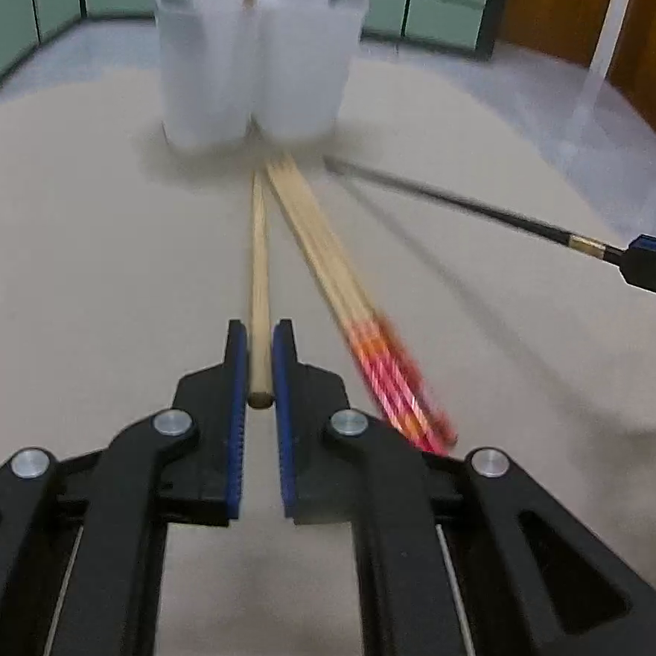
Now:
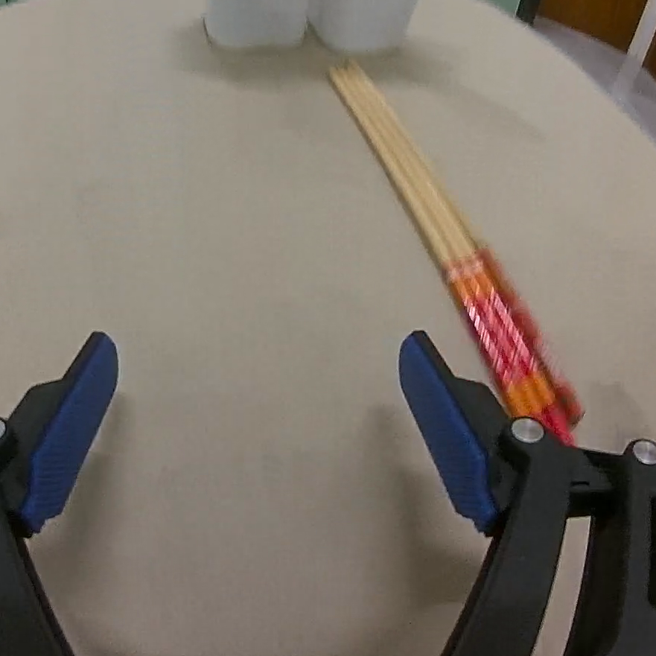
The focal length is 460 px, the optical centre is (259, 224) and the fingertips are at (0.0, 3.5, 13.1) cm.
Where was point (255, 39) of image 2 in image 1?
[206, 140]
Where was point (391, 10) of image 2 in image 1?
[321, 104]
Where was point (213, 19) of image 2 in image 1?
[169, 125]
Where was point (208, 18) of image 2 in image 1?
[165, 122]
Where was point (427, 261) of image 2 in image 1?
[335, 331]
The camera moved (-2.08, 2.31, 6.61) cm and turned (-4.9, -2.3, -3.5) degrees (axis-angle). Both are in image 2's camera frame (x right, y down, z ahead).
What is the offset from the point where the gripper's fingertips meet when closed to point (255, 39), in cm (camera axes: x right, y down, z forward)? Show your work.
Match in image 1: (206, 140)
Lens distortion: too large to triangulate
Depth by eye ≈ 27.8 cm
Right of the camera ≈ -0.2 cm
Down from the camera ≈ -11.8 cm
Offset = (right, down, depth) - fingertips = (-0.2, -11.8, 27.8) - (0.0, 3.5, 13.1) = (-0.2, -15.3, 14.7) cm
Between the fingers? no
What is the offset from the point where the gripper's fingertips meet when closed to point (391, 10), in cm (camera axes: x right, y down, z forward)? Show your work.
Match in image 1: (321, 104)
Lens distortion: too large to triangulate
Depth by eye ≈ 27.6 cm
Right of the camera ≈ 8.9 cm
Down from the camera ≈ -14.4 cm
Offset = (right, down, depth) - fingertips = (8.9, -14.4, 27.6) - (0.0, 3.5, 13.1) = (8.9, -17.9, 14.5) cm
Between the fingers? no
